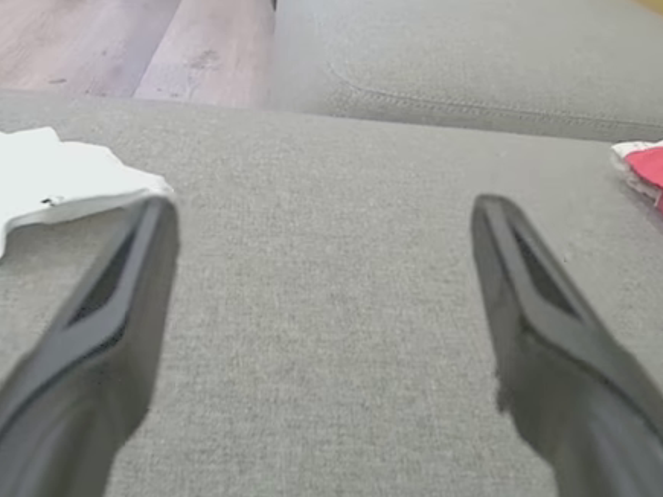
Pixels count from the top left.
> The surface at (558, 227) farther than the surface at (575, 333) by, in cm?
approximately 28.9 cm
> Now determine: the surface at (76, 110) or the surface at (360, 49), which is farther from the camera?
the surface at (360, 49)
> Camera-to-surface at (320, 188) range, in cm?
approximately 37.9 cm
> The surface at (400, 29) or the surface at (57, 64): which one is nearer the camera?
the surface at (400, 29)
